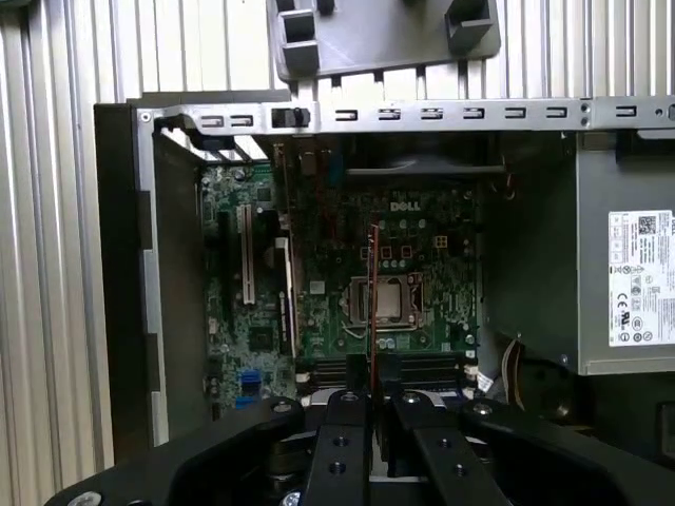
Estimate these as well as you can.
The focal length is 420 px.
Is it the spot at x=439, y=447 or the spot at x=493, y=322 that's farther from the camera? The spot at x=493, y=322.
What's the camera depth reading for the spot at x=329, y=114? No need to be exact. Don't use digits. Twenty-one centimetres.
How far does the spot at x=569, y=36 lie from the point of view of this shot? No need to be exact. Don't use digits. Thirty-eight centimetres.
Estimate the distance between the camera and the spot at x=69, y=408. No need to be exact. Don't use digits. Thirty-nine centimetres.
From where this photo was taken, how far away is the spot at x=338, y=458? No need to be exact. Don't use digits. Nine centimetres.
